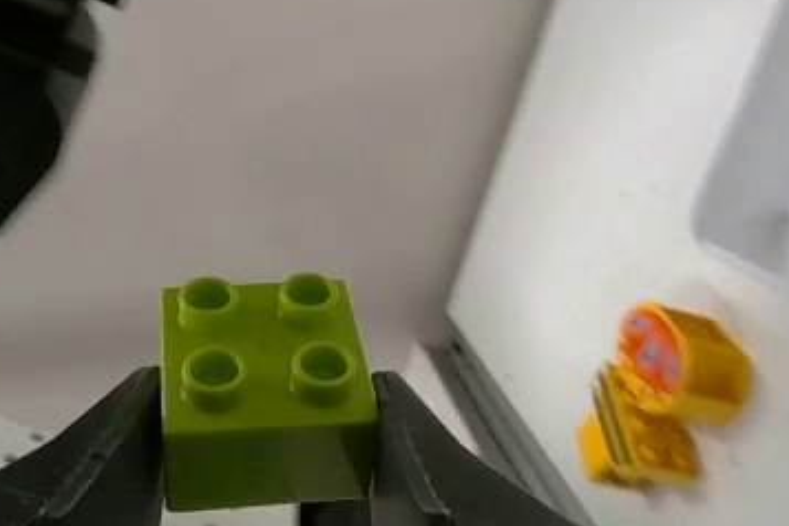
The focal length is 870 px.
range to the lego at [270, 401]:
0.13m.
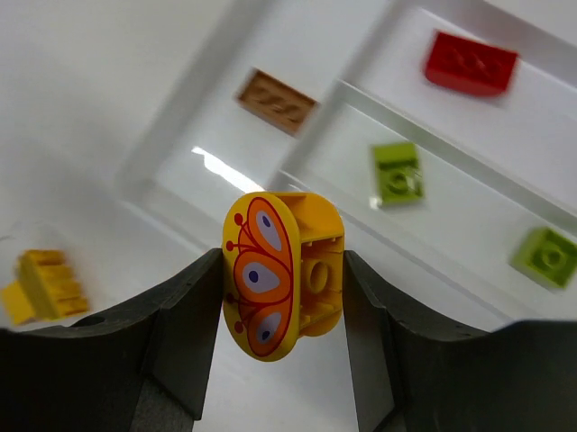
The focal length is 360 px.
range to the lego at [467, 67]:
0.26m.
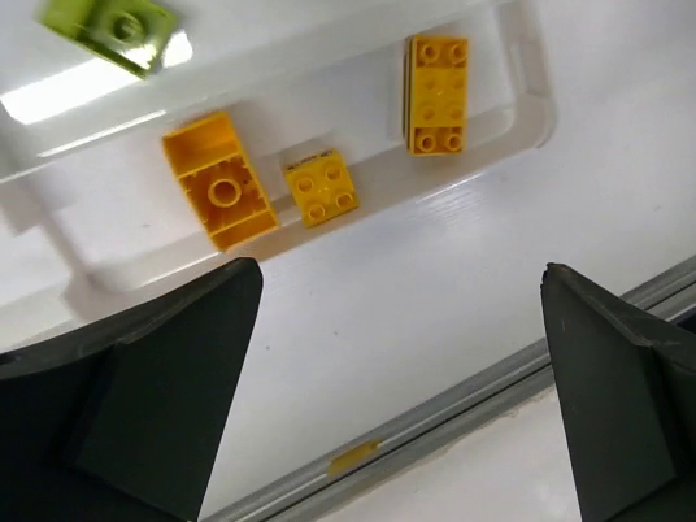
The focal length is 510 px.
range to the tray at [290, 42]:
0.26m.
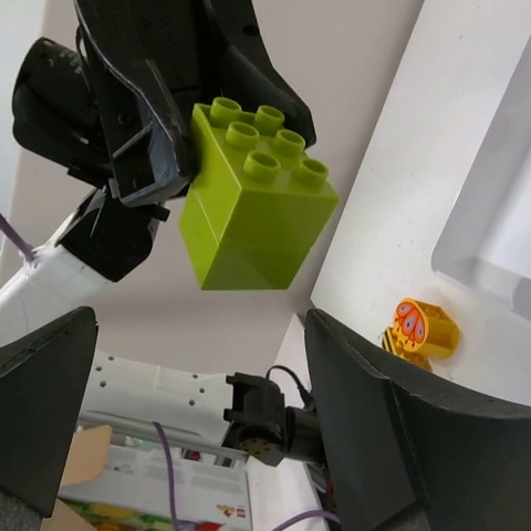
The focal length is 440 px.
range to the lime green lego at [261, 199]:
0.11m.
